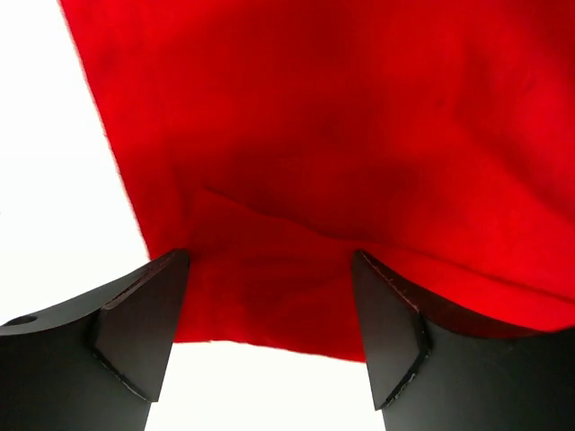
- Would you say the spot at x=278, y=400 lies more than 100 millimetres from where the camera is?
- Yes
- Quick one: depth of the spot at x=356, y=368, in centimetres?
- Looks like 19.9 centimetres.
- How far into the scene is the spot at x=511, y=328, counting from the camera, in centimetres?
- 6.9 centimetres.
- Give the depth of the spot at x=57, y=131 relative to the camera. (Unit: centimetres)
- Estimated at 12.7 centimetres.
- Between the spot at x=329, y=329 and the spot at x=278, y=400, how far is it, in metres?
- Best guess: 0.087 metres.
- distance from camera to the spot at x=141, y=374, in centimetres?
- About 10.4 centimetres from the camera.
